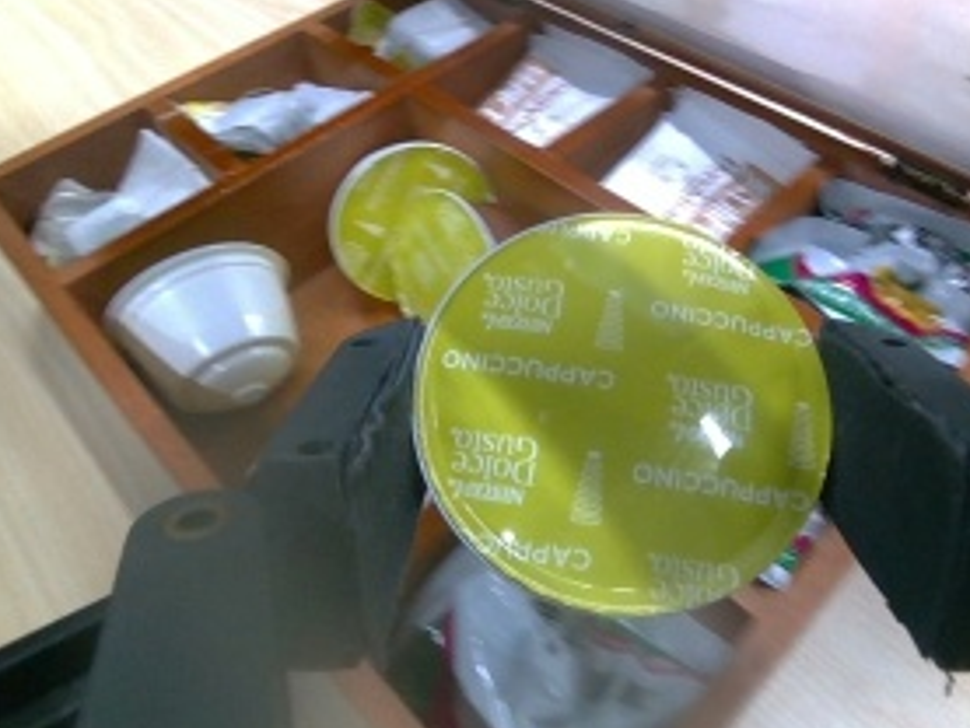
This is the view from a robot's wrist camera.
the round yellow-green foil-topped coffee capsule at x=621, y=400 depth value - 3.4 in
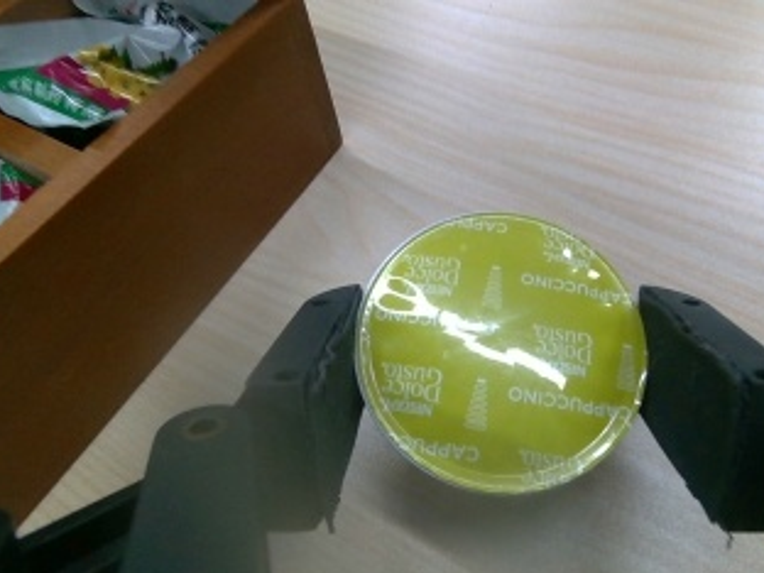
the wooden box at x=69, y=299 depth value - 4.3 in
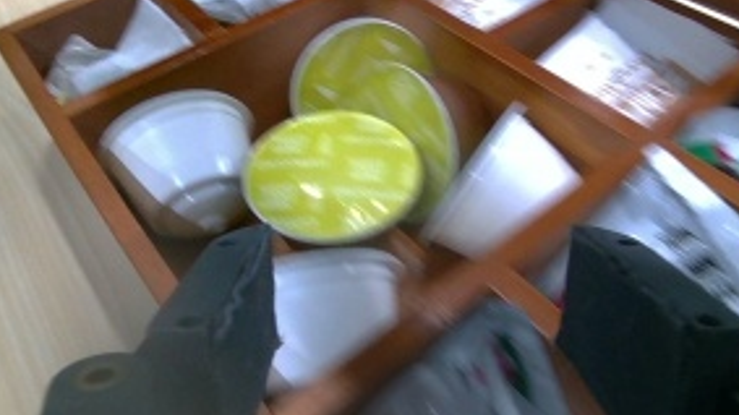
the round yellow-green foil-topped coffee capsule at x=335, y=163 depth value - 6.9 in
